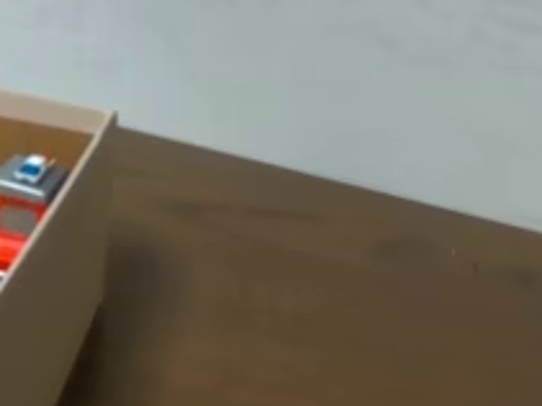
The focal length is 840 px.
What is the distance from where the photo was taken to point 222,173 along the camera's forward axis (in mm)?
599

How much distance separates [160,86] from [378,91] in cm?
15.8

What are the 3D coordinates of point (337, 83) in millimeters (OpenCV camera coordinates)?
(49, -82, 594)

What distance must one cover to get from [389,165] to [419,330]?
181 millimetres

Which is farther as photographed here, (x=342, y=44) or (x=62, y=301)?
(x=342, y=44)

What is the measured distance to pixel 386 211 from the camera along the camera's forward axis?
1.934 ft

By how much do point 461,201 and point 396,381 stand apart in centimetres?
23.3

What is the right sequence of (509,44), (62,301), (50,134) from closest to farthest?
(62,301), (50,134), (509,44)

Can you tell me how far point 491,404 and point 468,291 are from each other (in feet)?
0.365

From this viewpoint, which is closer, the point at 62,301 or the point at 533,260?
the point at 62,301

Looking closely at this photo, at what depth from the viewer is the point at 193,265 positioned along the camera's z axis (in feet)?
1.571

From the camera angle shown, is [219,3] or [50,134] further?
[219,3]

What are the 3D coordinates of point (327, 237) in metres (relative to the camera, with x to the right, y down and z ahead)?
(0.038, 0.023, 0.537)

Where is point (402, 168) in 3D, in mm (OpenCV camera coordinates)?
(97, -25, 608)

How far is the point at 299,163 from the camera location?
2.050 feet

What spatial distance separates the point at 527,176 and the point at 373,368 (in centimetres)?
24.2

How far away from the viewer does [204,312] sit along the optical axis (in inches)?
17.28

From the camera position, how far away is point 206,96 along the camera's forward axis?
2.032 feet

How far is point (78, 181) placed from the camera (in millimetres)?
328

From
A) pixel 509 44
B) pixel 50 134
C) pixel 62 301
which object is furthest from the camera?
pixel 509 44

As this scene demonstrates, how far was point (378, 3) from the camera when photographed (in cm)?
56.6

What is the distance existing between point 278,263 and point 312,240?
0.043 meters

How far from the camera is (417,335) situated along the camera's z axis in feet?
1.481
